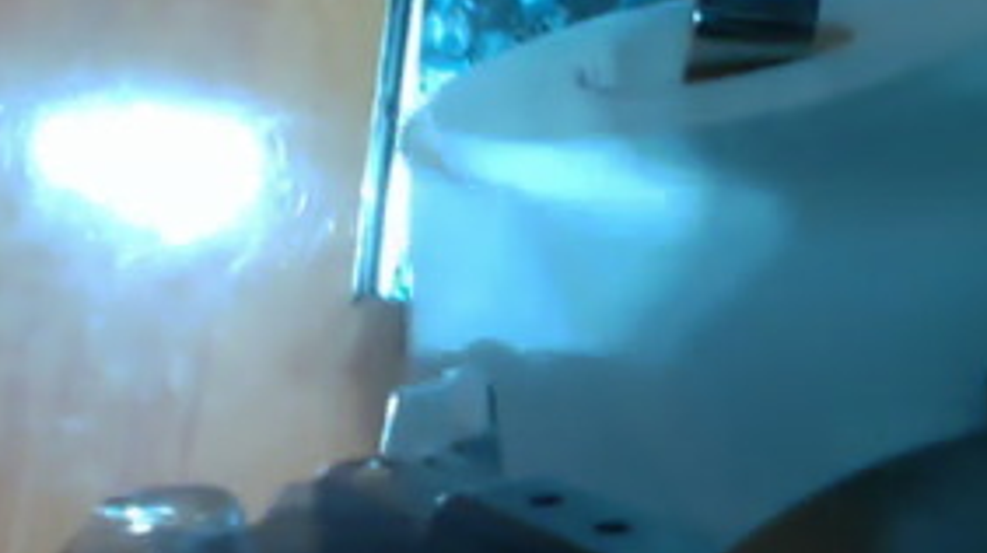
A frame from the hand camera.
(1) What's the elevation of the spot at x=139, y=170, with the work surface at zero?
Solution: 0 mm.
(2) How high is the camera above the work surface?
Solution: 311 mm.
